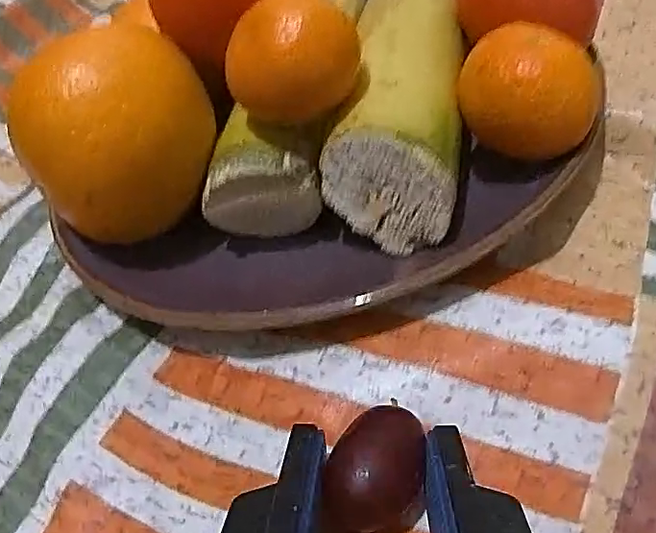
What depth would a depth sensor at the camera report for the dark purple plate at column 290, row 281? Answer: 151 mm
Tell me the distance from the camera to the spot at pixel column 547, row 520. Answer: 114 mm
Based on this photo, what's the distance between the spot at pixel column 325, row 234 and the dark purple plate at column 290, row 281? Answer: 23 mm
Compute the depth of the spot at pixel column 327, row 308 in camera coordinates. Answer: 135 mm
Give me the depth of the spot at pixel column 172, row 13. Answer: 155 mm
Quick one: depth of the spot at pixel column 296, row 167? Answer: 147 mm
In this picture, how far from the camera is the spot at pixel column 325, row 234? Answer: 168 mm
